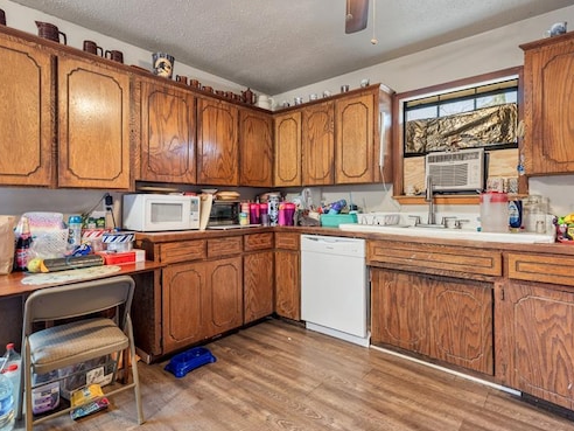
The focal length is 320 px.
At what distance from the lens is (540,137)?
80.2 inches

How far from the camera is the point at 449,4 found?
2.10m

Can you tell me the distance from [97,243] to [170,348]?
894 mm

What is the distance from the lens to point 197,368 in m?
2.25

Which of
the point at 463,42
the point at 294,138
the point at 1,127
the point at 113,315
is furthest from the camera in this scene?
the point at 294,138

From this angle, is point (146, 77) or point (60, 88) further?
point (146, 77)

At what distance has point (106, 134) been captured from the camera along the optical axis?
7.38 feet

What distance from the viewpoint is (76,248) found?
2.09 m

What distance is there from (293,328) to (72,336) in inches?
69.2

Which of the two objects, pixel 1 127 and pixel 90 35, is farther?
pixel 90 35

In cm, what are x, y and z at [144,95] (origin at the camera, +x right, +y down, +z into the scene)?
(-109, -92, 243)

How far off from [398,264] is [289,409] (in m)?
1.17

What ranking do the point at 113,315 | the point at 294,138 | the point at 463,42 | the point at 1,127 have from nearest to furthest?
the point at 1,127 → the point at 113,315 → the point at 463,42 → the point at 294,138

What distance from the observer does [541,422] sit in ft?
5.61

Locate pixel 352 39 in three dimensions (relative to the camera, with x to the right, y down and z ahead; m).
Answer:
(0.53, -1.43, 2.57)

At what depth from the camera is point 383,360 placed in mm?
2351

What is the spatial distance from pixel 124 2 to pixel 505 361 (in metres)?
3.25

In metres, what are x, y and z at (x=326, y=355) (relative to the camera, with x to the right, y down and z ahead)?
(0.29, 1.03, 2.43)

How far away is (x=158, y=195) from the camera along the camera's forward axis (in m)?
2.46

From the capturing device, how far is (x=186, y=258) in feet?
7.96

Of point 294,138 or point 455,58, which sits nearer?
point 455,58

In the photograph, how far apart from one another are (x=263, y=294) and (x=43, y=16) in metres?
2.70

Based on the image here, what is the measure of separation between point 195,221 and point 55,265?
3.40ft
